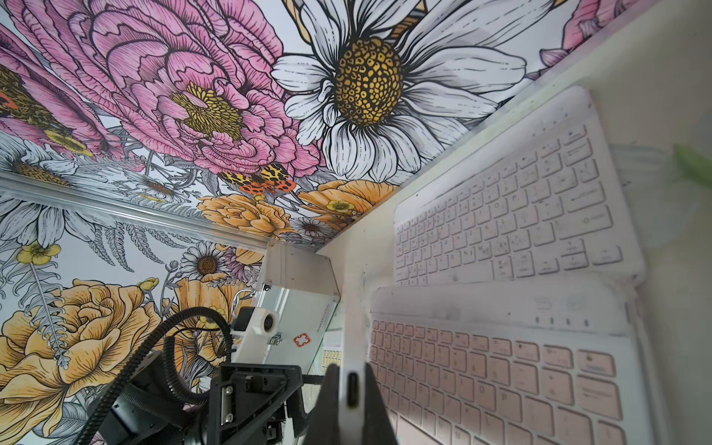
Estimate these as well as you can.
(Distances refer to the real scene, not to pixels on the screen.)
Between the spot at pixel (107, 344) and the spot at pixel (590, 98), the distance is 93 cm.
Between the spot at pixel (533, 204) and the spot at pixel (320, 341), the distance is 49 cm.
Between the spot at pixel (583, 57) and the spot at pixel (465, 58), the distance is 9 cm.
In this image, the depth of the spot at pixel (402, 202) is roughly 39 cm.
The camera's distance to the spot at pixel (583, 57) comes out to 20 cm.
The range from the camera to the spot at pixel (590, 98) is 19 cm.
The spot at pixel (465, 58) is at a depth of 24 cm.
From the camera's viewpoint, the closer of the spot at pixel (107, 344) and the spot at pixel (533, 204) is the spot at pixel (533, 204).
